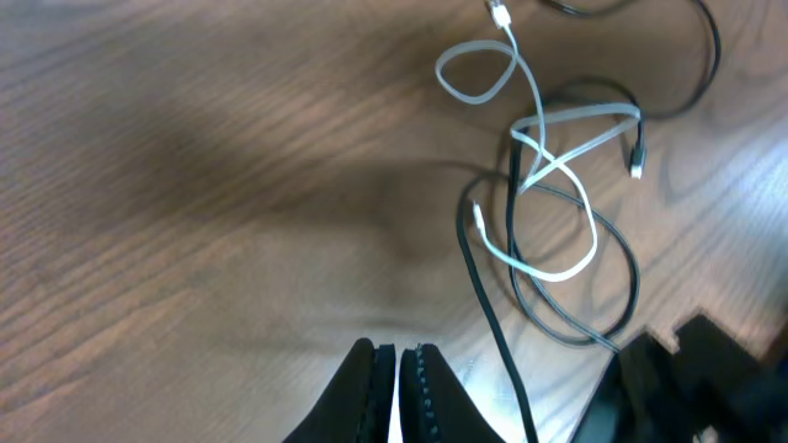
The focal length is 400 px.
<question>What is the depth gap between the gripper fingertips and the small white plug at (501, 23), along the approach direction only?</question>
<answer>Approximately 34.6 cm.</answer>
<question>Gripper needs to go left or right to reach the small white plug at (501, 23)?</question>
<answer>Right, that's it.</answer>
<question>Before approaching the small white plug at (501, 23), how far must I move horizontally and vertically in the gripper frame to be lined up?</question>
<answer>You'd move 9.8 cm right and 7.5 cm up.</answer>
